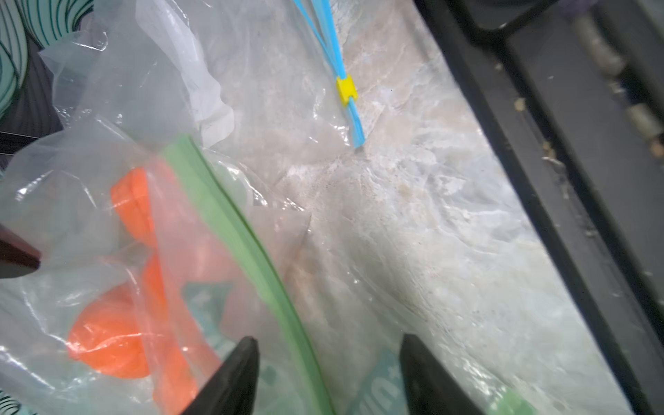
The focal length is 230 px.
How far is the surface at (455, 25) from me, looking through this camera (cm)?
12.3cm
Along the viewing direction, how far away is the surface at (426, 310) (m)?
0.137m
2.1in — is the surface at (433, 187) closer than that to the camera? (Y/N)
N
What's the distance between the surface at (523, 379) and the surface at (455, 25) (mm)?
174mm
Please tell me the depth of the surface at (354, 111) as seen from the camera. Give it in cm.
14.0cm
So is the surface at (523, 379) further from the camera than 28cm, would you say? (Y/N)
N
